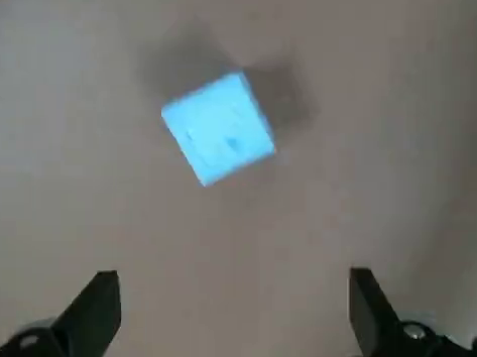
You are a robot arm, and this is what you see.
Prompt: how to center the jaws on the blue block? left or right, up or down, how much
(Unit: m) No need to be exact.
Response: left: 0.02; up: 0.05

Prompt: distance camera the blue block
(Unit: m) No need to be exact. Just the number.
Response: 0.27

